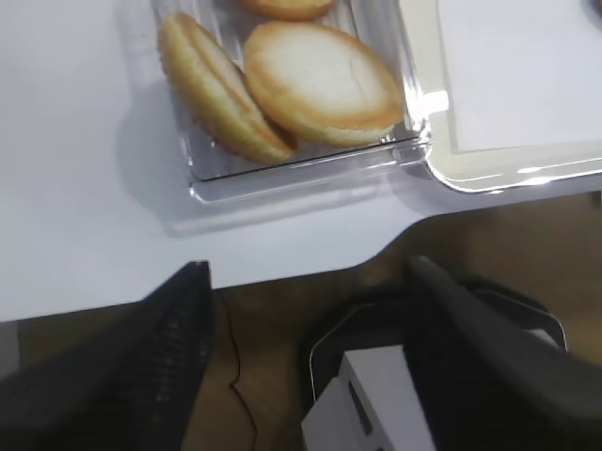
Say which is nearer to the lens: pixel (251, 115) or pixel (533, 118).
pixel (251, 115)
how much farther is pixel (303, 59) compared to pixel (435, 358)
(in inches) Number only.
6.2
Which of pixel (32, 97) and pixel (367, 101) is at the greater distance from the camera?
pixel (32, 97)
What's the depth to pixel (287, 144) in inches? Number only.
9.5
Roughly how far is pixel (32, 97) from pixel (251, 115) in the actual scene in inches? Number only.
7.0
